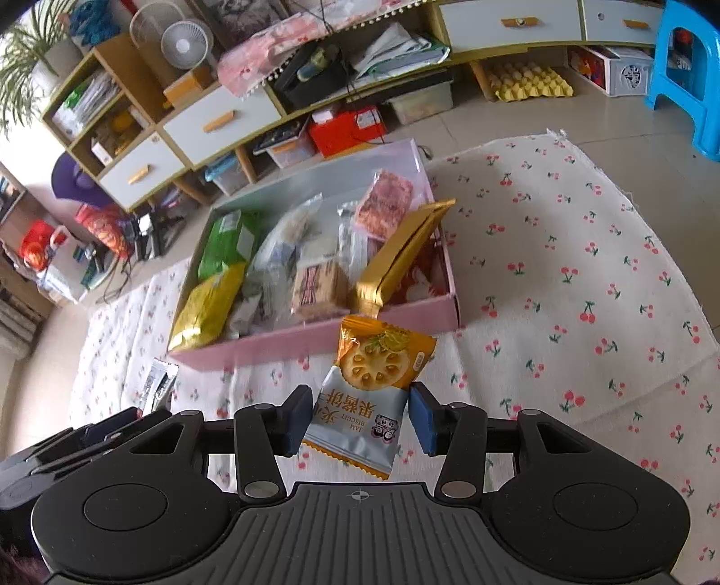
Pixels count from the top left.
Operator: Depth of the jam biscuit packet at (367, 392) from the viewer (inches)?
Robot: 5.3 inches
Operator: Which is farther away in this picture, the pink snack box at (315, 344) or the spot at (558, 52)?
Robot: The spot at (558, 52)
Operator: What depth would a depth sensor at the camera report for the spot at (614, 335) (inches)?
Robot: 7.2 inches
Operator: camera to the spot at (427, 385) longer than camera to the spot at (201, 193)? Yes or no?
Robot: No
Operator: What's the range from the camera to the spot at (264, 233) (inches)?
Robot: 14.5 inches
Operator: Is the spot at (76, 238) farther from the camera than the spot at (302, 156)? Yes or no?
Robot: Yes
